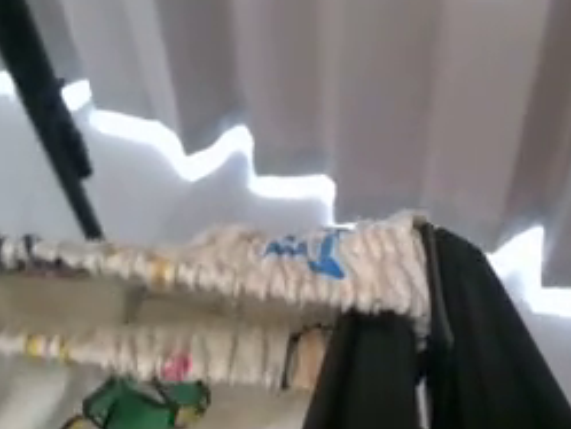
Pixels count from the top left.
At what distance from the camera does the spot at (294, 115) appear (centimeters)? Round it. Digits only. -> 137
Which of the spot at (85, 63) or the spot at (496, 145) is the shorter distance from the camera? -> spot at (496, 145)
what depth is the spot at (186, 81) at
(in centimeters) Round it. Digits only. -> 141
